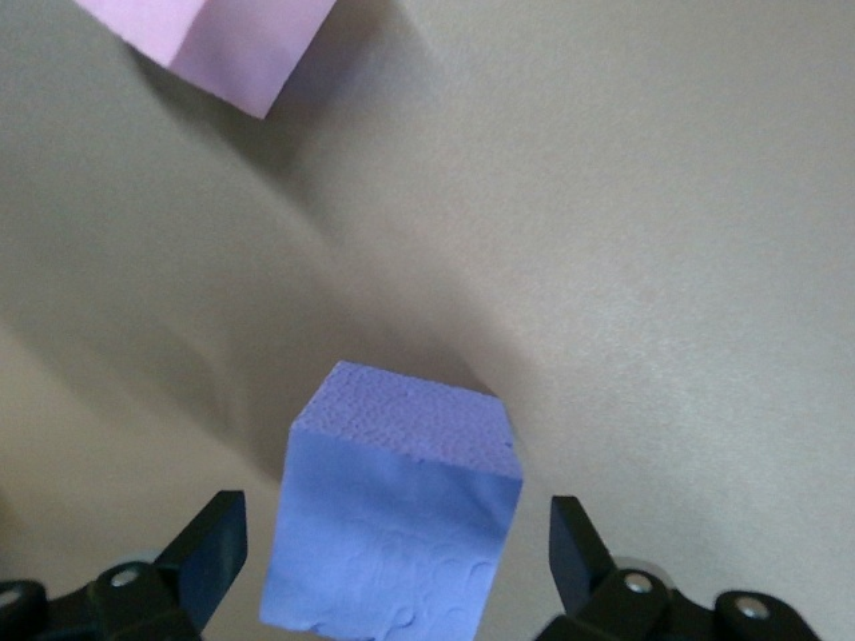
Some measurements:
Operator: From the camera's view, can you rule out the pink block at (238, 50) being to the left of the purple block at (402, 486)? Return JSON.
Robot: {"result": "no"}
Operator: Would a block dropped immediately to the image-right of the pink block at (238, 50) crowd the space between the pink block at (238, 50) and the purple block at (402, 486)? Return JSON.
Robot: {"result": "yes"}
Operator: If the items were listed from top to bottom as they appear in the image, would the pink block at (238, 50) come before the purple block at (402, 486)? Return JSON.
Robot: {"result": "yes"}
